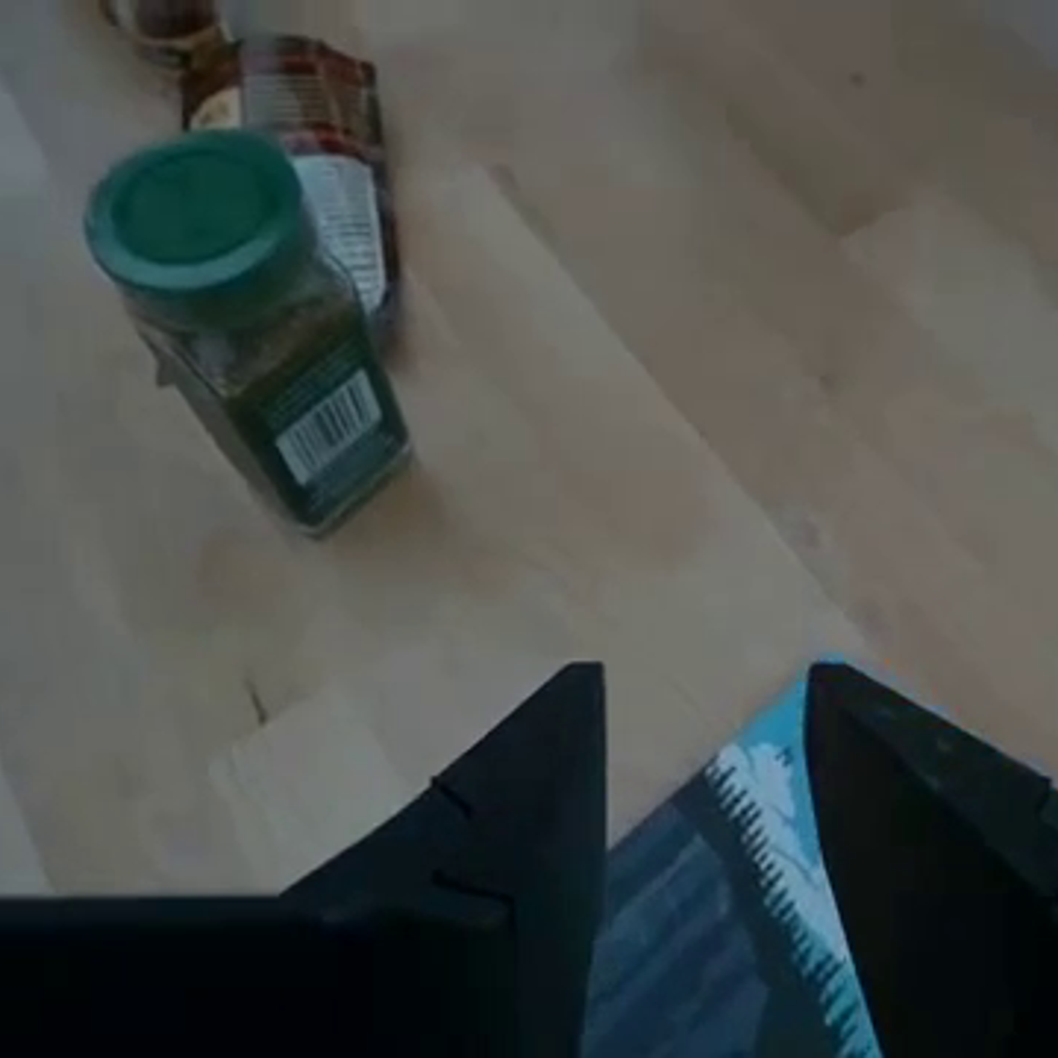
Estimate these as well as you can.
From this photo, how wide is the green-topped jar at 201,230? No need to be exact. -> 5cm
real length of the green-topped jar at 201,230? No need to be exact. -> 11cm
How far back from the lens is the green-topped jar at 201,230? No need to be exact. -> 20cm
